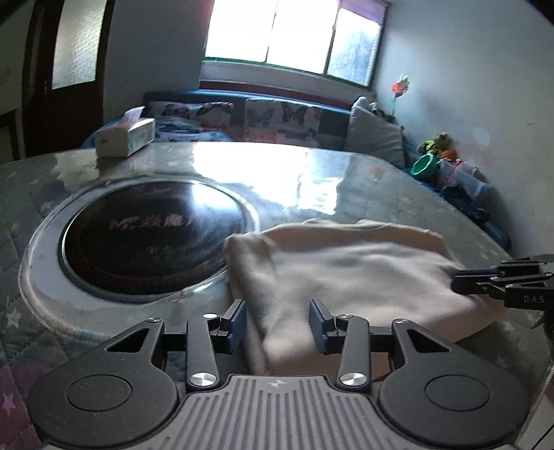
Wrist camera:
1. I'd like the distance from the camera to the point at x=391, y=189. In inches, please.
19.5 in.
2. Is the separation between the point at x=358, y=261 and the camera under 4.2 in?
No.
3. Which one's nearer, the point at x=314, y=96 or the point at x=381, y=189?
The point at x=381, y=189.
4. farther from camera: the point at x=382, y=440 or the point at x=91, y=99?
The point at x=91, y=99.
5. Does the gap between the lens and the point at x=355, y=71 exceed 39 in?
Yes.
